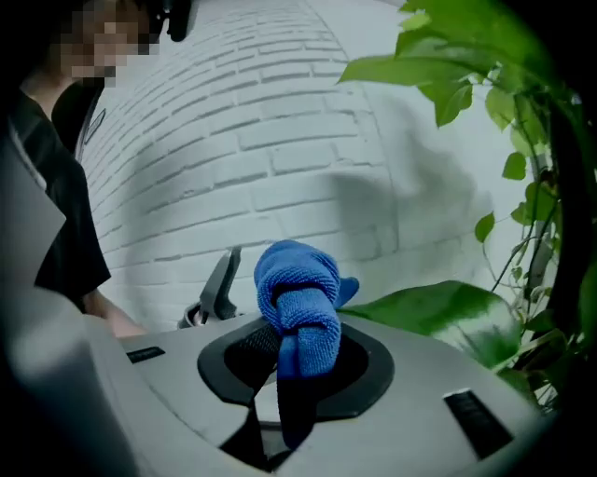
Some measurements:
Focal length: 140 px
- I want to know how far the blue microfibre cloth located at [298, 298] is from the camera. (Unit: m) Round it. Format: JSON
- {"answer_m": 0.07}
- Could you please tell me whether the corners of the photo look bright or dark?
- The corners of the photo look dark, as if shaded by the edge of the lens.
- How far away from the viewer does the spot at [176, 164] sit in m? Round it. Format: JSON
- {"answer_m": 0.26}
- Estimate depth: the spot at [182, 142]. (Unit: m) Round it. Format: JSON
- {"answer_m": 0.25}
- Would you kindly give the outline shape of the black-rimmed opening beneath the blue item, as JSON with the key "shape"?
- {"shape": "oval"}
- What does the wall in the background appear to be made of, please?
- White-painted bricks
